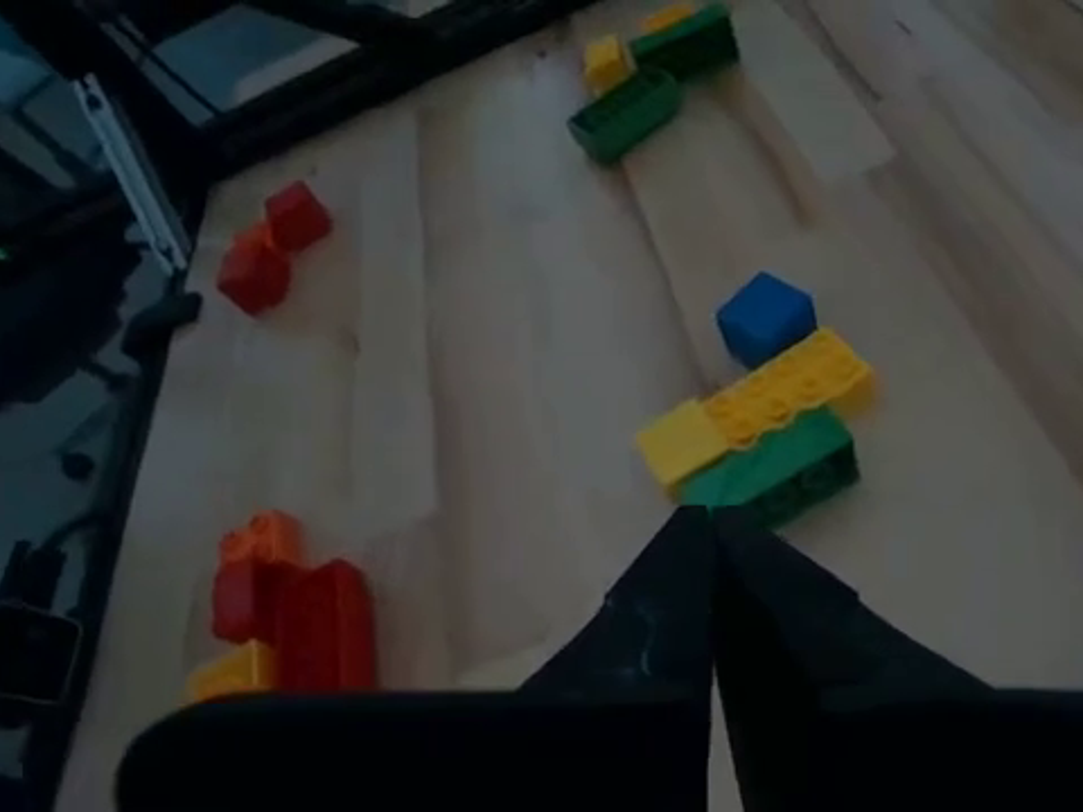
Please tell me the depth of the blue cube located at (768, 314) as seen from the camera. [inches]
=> Its depth is about 12 in.
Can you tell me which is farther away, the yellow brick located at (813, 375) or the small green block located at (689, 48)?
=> Looks like the small green block.
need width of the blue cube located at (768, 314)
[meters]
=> I'd put it at 0.04 m.
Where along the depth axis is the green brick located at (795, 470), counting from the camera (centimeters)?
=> Roughly 26 cm.
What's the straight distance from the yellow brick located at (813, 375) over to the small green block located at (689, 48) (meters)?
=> Around 0.27 m, point to point.
